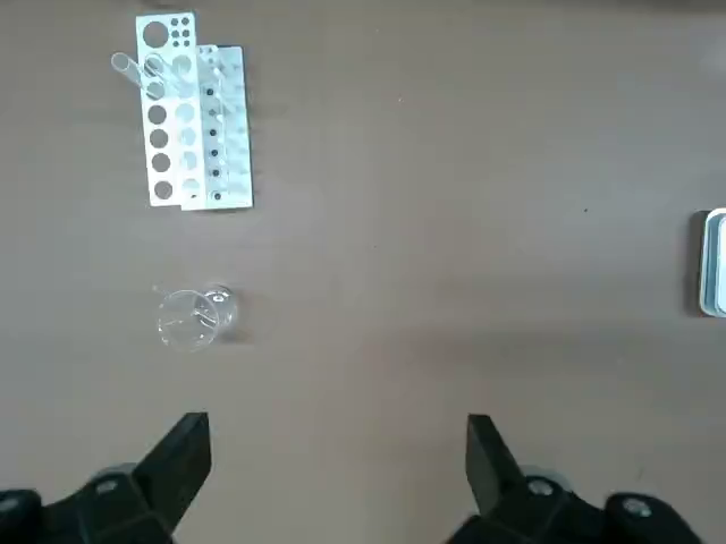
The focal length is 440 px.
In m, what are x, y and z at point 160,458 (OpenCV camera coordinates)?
(-0.052, 0.046, 0.110)

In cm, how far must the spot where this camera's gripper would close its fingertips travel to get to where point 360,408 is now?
50.9

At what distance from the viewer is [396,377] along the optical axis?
2.100 ft

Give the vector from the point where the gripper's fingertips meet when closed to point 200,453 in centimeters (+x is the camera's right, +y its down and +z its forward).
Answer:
(-4.2, 0.3, -2.2)

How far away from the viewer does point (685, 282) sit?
62.2 cm

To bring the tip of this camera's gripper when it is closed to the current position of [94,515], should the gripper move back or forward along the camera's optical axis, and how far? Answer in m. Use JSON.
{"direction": "back", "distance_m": 0.070}

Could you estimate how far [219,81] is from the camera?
1.971 ft

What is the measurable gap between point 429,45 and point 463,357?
440 millimetres

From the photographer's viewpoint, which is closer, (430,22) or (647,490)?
(430,22)

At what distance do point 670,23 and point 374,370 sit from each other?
62.8 centimetres

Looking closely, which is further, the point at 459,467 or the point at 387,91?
the point at 459,467

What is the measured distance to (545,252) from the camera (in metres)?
0.622

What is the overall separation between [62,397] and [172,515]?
68.3 cm

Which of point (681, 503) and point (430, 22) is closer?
point (430, 22)

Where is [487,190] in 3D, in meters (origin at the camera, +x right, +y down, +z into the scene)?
(0.172, -0.123, 0.617)

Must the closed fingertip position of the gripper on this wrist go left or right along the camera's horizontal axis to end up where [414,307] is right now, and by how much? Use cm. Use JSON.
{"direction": "right", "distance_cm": 7.9}

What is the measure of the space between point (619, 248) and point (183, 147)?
598 millimetres

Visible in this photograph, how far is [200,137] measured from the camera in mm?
523

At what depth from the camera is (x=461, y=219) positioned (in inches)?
24.44

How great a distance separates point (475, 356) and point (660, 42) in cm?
50.1

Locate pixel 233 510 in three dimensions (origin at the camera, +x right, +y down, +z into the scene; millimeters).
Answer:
(-199, 352, 661)

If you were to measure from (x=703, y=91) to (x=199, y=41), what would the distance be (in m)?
0.701

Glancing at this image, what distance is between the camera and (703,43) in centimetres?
59.6

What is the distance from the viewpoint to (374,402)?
64.4 cm

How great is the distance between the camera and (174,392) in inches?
25.53
